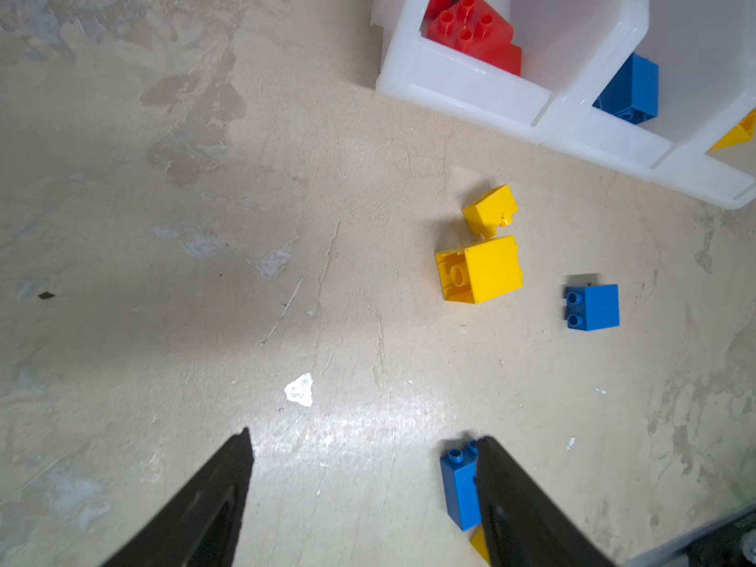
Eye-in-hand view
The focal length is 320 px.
Input: Suppose the blue lego near (593,304) gets flicked horizontally so it crosses the whole picture before leaving. Does it go right or left?
Output: left
Input: With only leftward moves allowed in the camera's view, which of the blue lego near (593,304) or the square yellow brick near (479,270) should be moved to close the gap between them?
Output: the blue lego
